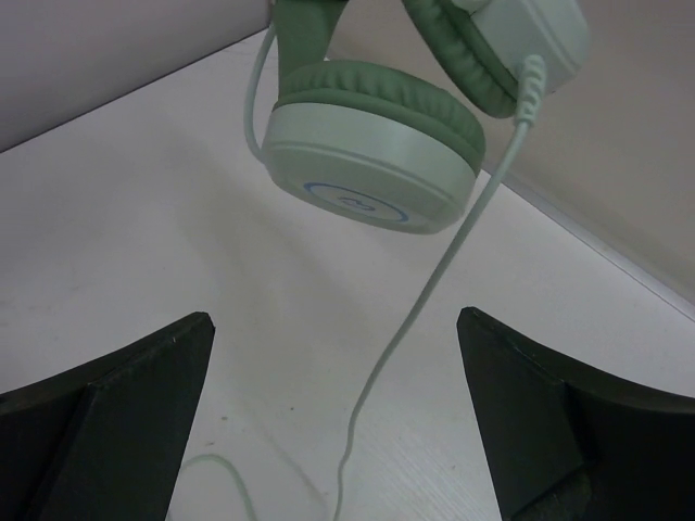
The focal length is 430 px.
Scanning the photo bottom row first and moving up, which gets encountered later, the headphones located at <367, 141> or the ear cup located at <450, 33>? the ear cup
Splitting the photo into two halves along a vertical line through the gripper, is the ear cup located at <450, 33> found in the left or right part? right
